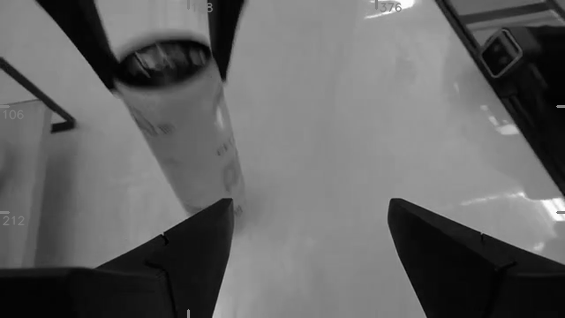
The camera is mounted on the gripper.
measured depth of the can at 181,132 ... 14.9 cm.
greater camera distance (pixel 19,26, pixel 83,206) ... Pixel 19,26.
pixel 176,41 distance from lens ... 14.7 cm.
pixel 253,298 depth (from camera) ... 24.4 cm.
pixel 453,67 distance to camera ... 38.5 cm.
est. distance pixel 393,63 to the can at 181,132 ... 33.3 cm.
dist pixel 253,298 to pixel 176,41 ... 20.6 cm.
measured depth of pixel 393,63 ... 38.6 cm.
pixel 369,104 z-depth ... 35.3 cm.
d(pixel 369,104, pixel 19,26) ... 50.3 cm.
